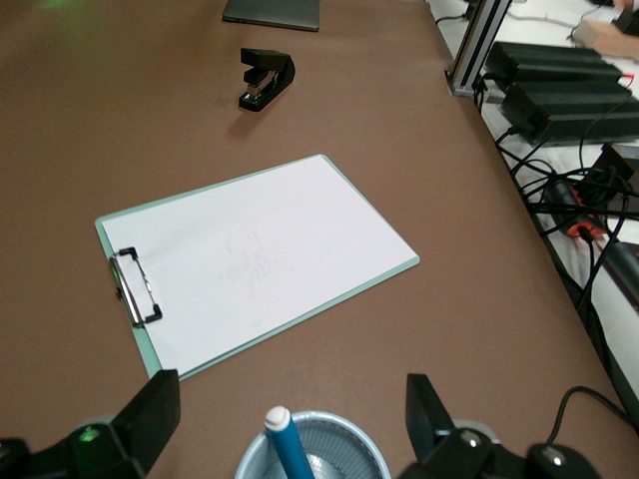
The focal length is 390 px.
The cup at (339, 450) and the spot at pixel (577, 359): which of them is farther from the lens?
the spot at pixel (577, 359)
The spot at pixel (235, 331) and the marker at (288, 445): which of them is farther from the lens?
the spot at pixel (235, 331)
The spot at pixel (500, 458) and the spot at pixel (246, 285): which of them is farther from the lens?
the spot at pixel (246, 285)
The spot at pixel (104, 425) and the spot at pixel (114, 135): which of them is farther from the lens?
the spot at pixel (114, 135)
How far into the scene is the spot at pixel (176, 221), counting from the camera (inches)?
17.6 in
